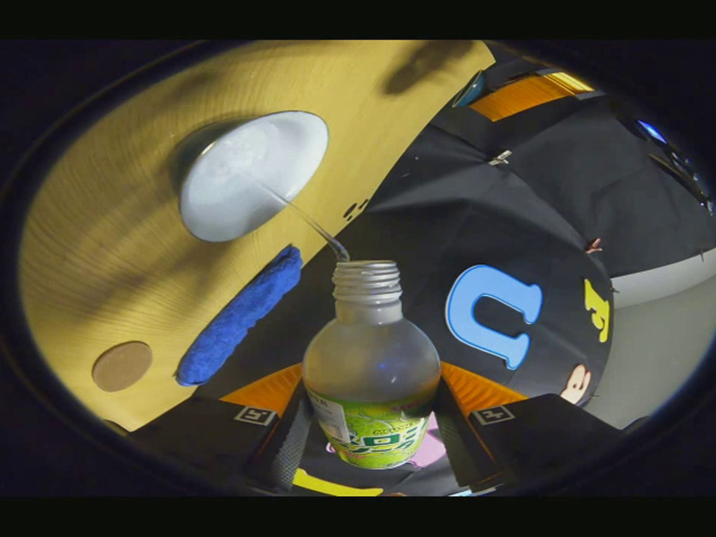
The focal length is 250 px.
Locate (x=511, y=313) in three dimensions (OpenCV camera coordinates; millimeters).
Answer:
(389, 129, 498)

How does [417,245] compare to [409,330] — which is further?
[417,245]

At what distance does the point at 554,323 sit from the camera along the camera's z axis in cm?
45.8

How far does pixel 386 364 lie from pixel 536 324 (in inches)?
24.42

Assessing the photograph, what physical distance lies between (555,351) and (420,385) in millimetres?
677

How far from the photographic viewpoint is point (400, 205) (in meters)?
0.601

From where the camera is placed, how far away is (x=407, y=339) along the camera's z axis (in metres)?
0.087

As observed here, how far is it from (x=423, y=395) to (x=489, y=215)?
23.19 inches

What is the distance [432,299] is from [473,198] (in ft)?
1.057

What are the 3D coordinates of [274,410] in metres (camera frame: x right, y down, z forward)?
(-0.034, 0.063, 0.073)

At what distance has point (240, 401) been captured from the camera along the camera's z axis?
0.248 ft

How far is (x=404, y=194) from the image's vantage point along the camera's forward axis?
60.0cm

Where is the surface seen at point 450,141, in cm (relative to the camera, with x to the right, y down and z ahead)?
(26.3, -42.5, 55.5)

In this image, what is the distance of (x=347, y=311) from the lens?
0.295 ft

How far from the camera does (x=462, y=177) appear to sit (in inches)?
21.99

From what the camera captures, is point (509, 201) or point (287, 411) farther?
point (509, 201)

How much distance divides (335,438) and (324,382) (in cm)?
4.6

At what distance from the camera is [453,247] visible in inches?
21.69

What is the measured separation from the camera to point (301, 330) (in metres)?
0.499

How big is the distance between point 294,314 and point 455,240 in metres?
0.437
